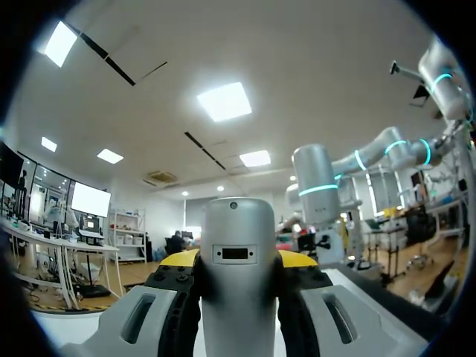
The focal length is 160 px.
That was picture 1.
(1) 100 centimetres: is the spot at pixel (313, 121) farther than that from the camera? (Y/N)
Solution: Y
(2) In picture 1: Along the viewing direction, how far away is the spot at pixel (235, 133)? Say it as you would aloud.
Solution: two hundred sixty-seven centimetres
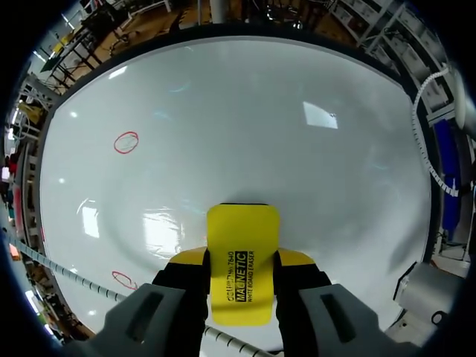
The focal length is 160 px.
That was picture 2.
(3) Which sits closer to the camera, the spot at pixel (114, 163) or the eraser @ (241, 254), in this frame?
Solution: the eraser @ (241, 254)
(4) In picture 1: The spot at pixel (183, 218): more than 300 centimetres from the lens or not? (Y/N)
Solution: Y
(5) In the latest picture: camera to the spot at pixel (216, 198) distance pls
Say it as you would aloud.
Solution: thirteen centimetres
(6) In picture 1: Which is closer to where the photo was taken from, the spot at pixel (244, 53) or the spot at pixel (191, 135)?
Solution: the spot at pixel (244, 53)
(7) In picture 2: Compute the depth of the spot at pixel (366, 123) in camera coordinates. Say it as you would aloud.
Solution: fourteen centimetres
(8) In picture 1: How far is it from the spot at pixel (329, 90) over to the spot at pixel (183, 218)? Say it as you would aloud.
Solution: six hundred centimetres
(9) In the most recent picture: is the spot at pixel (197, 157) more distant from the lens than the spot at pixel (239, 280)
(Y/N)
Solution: Y
